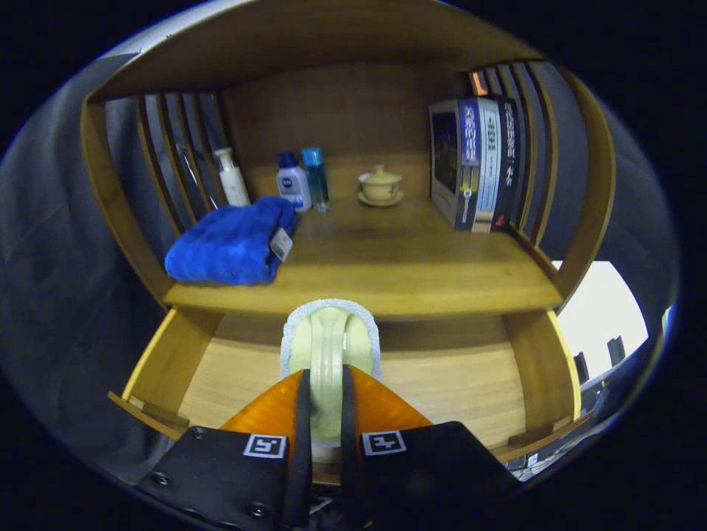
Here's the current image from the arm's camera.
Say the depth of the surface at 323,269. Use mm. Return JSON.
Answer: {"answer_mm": 308}
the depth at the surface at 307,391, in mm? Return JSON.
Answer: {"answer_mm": 101}
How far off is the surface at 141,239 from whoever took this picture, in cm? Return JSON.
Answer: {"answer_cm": 23.0}
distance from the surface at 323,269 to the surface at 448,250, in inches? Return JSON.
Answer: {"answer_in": 7.0}
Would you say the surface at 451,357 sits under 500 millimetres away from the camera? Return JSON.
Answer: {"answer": true}
